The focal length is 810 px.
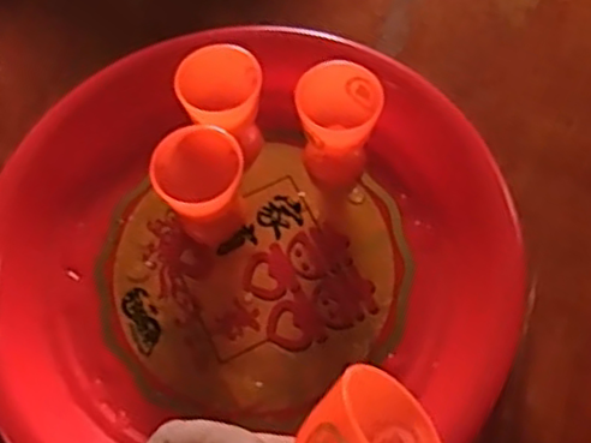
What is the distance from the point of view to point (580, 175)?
1.403 feet

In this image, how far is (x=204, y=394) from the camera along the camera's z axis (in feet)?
1.287

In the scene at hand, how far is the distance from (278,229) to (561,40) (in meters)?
0.201

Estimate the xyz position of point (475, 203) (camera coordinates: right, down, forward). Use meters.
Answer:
(0.091, -0.009, 0.407)

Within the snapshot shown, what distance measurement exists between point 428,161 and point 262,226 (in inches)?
3.69

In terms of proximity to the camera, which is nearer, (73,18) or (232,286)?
(232,286)

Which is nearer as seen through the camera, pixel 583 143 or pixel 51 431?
pixel 51 431

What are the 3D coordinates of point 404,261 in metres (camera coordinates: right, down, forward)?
(0.055, 0.020, 0.412)

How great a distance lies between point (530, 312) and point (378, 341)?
77mm

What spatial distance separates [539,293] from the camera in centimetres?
40.7

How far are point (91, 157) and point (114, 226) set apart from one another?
0.038 meters

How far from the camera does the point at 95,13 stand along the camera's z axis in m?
0.470

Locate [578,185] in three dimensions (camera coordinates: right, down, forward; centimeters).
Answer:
(15.0, -1.9, 42.6)

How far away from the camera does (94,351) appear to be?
40.6cm

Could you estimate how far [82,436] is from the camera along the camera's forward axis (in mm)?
385

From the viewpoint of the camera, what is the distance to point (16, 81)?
0.462 m

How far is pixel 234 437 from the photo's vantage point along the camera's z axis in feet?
0.902

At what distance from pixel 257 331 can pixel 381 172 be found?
0.109 meters

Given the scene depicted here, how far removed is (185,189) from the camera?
0.386 m

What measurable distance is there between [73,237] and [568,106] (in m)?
0.276

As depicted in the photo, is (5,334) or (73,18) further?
(73,18)
